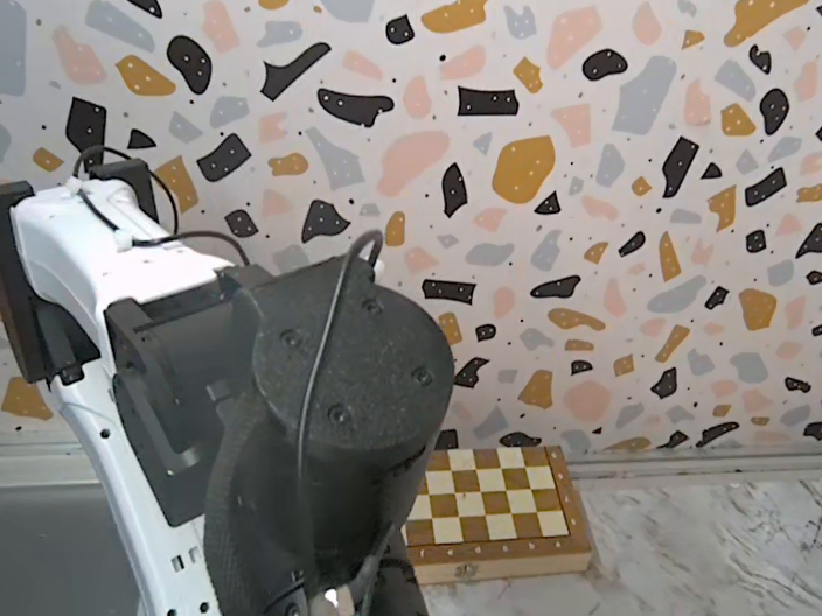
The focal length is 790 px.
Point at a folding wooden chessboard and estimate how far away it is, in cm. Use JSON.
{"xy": [499, 522], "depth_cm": 73.5}
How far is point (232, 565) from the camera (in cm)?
23.1
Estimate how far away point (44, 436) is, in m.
0.740
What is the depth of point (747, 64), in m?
0.684
